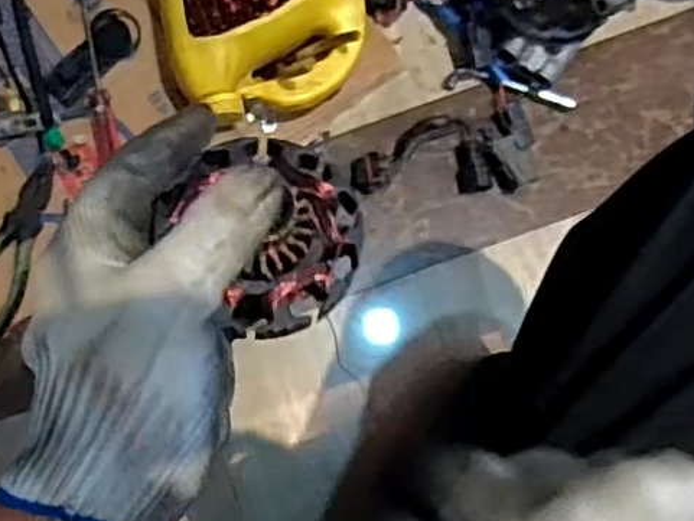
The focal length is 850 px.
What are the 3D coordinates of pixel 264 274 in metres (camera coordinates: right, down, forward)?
(-0.031, 0.005, 0.313)

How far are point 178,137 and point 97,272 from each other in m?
0.07

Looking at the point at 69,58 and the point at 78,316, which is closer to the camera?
the point at 78,316

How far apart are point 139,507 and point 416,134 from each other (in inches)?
24.30

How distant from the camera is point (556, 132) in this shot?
871 millimetres

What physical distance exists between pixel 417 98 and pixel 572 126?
5.72 inches

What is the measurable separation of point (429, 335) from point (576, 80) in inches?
11.30

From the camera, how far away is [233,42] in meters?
0.76

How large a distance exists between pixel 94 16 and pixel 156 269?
649mm

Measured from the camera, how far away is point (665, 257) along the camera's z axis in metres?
0.41

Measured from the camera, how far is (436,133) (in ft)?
2.80

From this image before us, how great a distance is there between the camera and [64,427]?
0.820 feet

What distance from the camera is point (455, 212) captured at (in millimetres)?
841

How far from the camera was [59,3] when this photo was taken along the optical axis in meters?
0.84

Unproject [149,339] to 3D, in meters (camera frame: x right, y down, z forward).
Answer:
(-0.061, 0.024, 0.254)

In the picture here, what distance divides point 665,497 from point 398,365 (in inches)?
22.67

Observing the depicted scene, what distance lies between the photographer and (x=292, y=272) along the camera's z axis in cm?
31.5

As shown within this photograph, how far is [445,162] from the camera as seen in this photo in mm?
854

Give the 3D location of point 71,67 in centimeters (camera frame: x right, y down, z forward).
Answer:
(-27.4, -19.2, 82.1)
